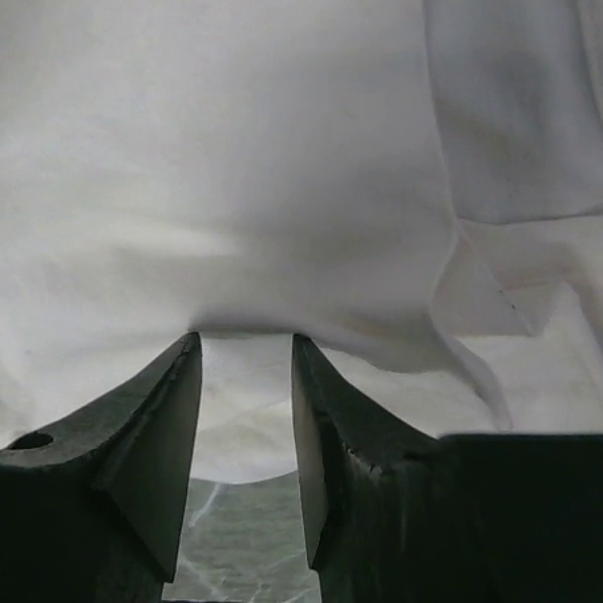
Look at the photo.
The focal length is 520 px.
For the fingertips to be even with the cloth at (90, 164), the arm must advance three centimetres.
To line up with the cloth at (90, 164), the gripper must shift left.
